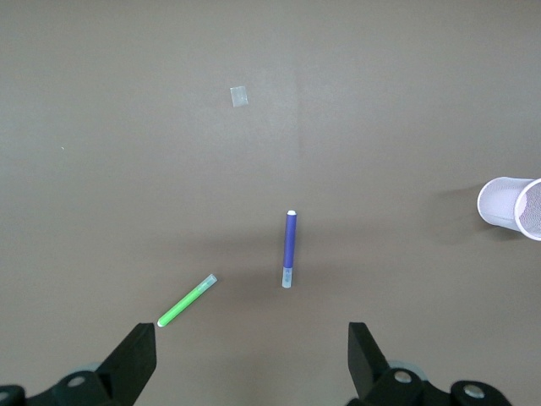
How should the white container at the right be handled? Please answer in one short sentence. Grip it gently by its sides so that it does not roll or deform.
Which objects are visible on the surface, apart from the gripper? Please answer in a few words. Two pens, a mesh cup and a small piece of tape.
Tell me the distance between the camera and the purple pen at (289, 249). I need it in centimetres. No need to be exact. Spell it out. fifty-four centimetres
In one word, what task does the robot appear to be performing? Tidying
Is the holder at (510, 205) less than 80 centimetres away from where the picture was taken? (yes/no) yes
What distance separates the green pen at (186, 301) from the camera? I need it in centimetres. No need to be exact. Spell it out. fifty-six centimetres
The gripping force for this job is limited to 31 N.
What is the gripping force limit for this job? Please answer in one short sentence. The gripping force limit is 31 N.
How far does the point at (476, 134) lie from the point of view of this shot? I need it in centimetres. No need to be exact. Spell it out. fifty-three centimetres
